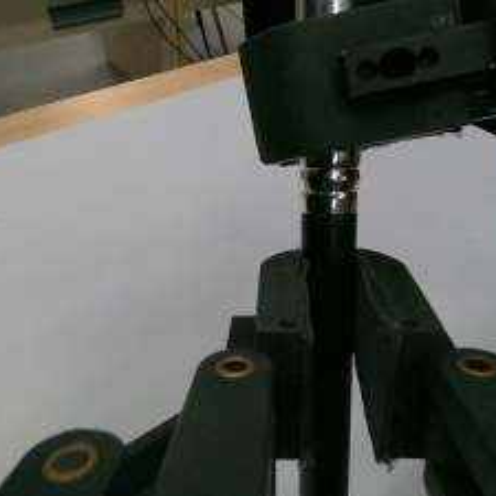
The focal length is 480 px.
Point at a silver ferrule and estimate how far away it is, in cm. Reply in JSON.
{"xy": [329, 175], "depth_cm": 8.7}
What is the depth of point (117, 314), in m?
0.264
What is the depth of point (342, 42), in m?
0.069
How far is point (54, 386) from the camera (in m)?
0.231
